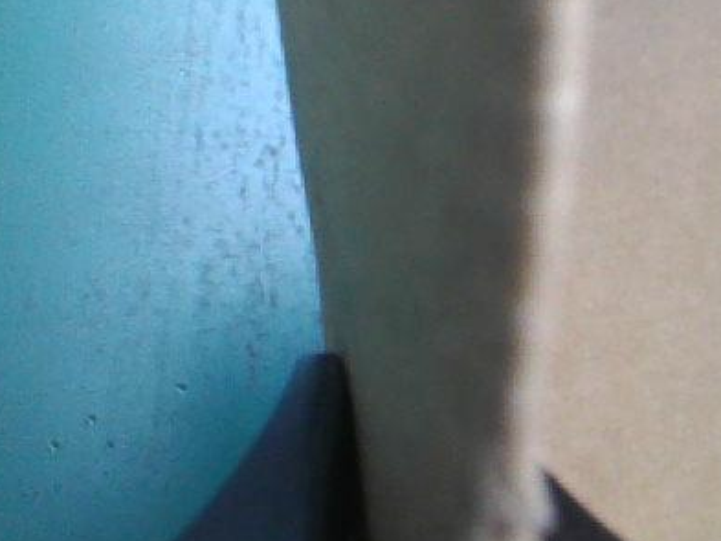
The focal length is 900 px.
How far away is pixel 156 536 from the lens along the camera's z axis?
31.0 cm

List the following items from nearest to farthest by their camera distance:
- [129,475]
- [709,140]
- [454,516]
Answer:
[454,516], [709,140], [129,475]

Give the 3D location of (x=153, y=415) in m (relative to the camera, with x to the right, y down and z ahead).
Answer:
(-0.071, 0.049, 0.318)

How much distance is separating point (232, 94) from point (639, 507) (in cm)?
23.0

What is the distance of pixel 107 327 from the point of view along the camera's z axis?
322mm

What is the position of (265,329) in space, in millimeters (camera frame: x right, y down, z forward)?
(-35, 21, 334)

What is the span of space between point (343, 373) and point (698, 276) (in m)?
0.093

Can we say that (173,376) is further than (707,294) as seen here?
Yes

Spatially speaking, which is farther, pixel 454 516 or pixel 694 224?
pixel 694 224

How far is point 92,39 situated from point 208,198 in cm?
7.9

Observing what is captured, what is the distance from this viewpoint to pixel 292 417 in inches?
3.94

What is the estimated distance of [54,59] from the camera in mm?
343

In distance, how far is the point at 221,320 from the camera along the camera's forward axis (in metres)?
0.332

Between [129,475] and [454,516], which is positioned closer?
[454,516]

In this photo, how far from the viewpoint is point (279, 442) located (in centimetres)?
9.5

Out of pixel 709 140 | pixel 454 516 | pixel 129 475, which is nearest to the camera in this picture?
pixel 454 516

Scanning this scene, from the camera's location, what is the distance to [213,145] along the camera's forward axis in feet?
1.142

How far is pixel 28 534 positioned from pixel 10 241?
0.320 feet

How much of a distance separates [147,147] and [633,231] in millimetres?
220

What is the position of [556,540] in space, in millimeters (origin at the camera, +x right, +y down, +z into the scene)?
(16, 22, 76)

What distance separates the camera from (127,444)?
31.5cm

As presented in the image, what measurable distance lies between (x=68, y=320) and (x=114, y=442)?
1.77 inches

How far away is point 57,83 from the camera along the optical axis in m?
0.341
